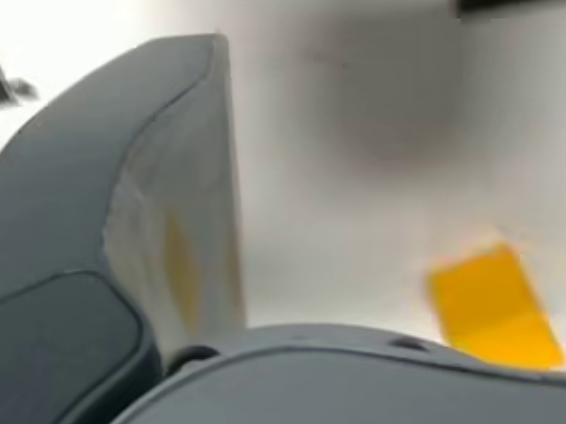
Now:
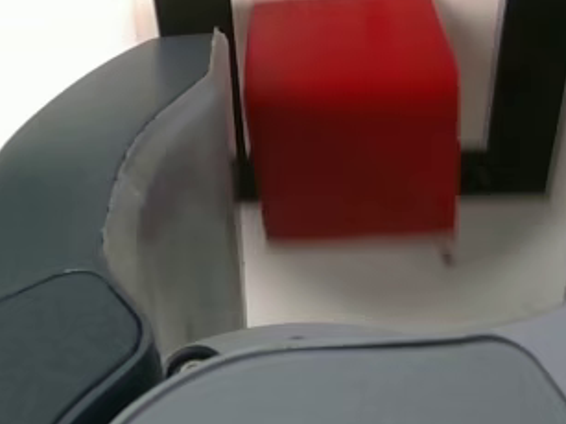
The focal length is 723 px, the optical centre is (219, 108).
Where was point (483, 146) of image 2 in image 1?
out of view
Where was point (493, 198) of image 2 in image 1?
out of view
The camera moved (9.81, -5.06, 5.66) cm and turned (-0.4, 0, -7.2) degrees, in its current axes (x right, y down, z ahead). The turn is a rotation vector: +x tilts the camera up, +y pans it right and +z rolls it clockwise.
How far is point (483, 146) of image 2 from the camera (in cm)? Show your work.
Match in image 1: out of view, so can't triangulate
Depth ≈ 18.4 cm
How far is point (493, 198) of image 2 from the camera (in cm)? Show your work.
Match in image 1: out of view, so can't triangulate
Depth ≈ 19.2 cm
